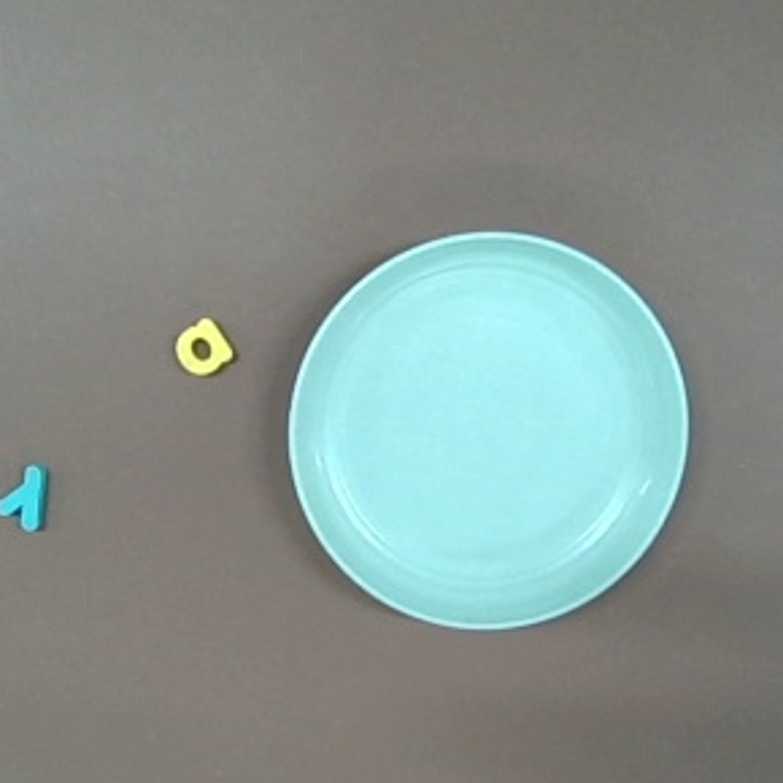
**Do you know how wide the blue plate @ <492, 392> is?**
Approximately 19.8 cm

**How far off is the blue plate @ <492, 392> from whoever took this picture?**
Approximately 53.5 cm

